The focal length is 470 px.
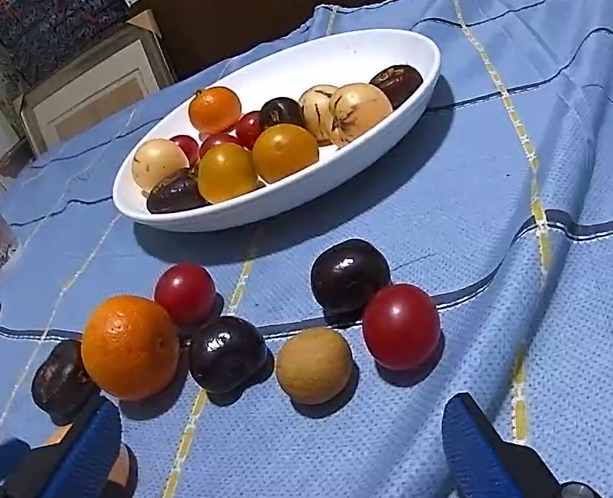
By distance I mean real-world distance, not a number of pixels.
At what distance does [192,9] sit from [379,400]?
1338 mm

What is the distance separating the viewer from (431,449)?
0.121m

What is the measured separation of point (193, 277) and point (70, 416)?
0.102m

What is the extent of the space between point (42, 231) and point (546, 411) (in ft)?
1.558

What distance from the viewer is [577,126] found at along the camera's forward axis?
191 millimetres

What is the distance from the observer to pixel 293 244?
24.8 cm

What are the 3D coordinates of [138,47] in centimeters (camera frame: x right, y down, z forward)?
(-49.4, -61.1, 124.3)

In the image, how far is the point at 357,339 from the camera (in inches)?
7.36

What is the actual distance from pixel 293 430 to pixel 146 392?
6.9cm

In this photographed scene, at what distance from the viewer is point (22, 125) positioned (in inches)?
58.73

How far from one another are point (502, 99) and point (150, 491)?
29.7 centimetres

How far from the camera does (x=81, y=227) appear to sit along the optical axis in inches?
15.53

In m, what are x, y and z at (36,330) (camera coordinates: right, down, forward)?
(-0.195, 0.057, 0.294)

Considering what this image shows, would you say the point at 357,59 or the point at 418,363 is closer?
the point at 418,363

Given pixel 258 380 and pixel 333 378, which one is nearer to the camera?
pixel 333 378

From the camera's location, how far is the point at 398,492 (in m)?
0.116

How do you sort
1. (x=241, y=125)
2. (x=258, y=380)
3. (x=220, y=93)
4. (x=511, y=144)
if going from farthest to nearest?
(x=220, y=93) → (x=241, y=125) → (x=511, y=144) → (x=258, y=380)

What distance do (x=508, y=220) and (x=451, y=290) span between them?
0.149ft

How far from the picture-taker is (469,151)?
249mm

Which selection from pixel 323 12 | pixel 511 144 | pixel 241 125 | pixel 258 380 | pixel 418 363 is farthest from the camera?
pixel 323 12

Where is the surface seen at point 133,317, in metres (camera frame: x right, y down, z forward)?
(-0.073, 0.028, 0.187)

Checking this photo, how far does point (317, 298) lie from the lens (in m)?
0.193

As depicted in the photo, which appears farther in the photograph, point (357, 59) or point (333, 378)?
point (357, 59)
